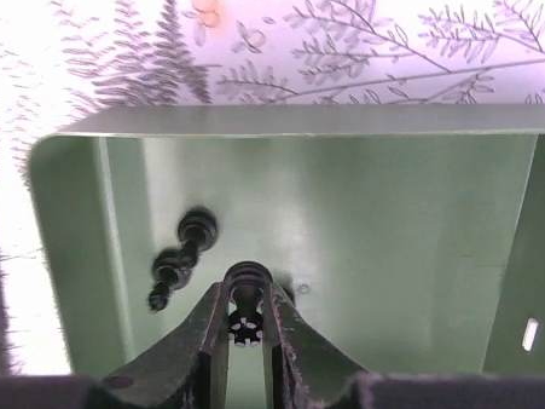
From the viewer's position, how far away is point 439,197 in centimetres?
21.7

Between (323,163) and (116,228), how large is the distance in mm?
103

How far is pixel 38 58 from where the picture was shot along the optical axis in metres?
0.20

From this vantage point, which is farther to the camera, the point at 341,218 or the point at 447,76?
the point at 341,218

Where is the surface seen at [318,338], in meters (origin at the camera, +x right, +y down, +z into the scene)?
(0.010, 0.028, 0.099)

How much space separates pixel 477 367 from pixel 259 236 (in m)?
0.14

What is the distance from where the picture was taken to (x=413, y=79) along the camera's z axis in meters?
0.20

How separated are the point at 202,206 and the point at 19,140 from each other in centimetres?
8.9

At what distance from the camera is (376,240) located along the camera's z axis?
8.86 inches

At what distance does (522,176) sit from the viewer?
21.2 centimetres

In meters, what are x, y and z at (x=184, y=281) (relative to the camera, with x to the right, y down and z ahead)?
(-0.043, 0.038, 0.228)

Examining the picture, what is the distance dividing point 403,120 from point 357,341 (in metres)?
0.13

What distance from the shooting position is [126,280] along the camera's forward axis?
23.6cm

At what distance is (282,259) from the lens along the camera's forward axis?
23.0cm

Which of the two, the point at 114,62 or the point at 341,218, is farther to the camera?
the point at 341,218

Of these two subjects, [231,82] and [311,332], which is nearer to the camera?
[311,332]

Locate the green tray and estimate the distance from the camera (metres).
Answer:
(401, 231), 0.223 metres

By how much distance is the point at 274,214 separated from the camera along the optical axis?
0.22 m
